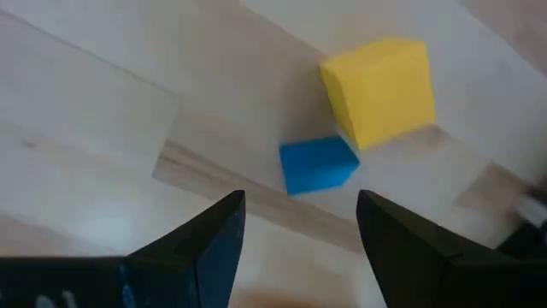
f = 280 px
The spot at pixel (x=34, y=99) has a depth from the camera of 115 mm.
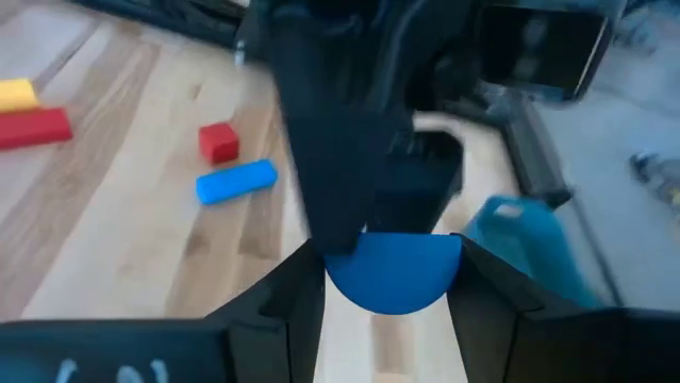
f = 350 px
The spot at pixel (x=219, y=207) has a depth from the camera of 339 mm.
